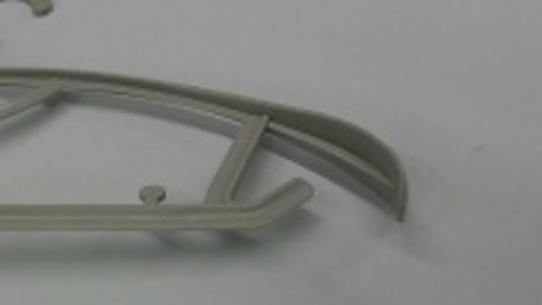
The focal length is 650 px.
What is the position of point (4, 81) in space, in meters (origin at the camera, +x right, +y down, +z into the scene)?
(-0.133, -0.035, 0.310)

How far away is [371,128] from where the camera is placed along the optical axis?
275mm

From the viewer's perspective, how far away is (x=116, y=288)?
232 millimetres

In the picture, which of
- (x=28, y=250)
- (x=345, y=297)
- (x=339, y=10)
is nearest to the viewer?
(x=345, y=297)

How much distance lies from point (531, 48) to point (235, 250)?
0.544 ft

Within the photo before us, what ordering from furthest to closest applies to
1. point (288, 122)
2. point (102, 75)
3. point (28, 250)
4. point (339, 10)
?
point (339, 10) > point (102, 75) > point (288, 122) > point (28, 250)

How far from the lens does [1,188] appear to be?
26.7 centimetres

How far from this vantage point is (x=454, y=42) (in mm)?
306

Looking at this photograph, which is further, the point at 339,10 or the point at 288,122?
the point at 339,10

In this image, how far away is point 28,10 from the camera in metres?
0.354

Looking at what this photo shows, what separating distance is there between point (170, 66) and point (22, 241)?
10.9cm

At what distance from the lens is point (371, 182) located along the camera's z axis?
0.834ft

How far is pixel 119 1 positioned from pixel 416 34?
0.162 metres

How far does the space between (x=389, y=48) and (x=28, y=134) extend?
173 mm

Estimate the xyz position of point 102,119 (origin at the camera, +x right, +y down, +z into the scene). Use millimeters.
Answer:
(-78, -15, 291)

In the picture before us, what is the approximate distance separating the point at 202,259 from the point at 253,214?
0.025 meters

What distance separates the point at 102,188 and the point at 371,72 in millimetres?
131

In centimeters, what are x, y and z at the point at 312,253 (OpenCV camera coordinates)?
(1.4, 3.5, 23.7)

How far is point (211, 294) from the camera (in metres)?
0.229

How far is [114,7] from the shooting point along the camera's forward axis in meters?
0.348

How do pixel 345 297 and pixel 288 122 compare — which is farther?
pixel 288 122

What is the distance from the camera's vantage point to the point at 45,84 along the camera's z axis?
30.6cm

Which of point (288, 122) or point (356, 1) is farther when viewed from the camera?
point (356, 1)
